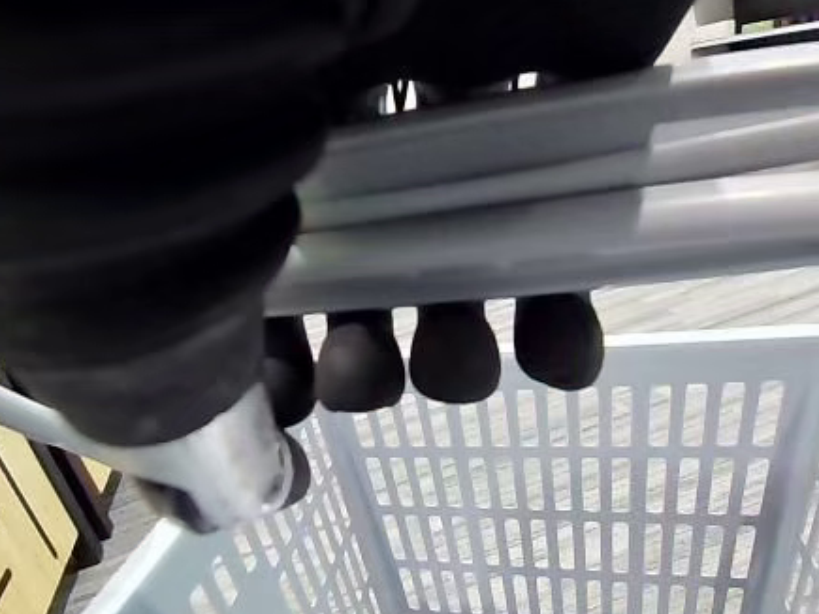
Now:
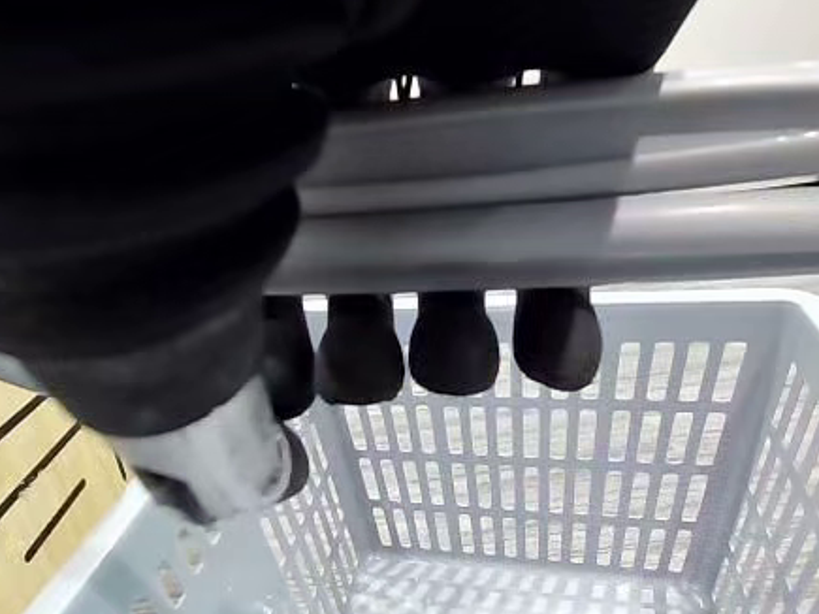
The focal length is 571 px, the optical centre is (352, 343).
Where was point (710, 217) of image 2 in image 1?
moved
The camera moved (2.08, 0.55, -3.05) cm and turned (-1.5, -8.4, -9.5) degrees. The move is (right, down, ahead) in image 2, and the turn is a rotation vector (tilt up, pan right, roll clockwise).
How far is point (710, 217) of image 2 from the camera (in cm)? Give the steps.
Match in image 1: it moved, so can't triangulate
Depth by eye ≈ 6.8 cm
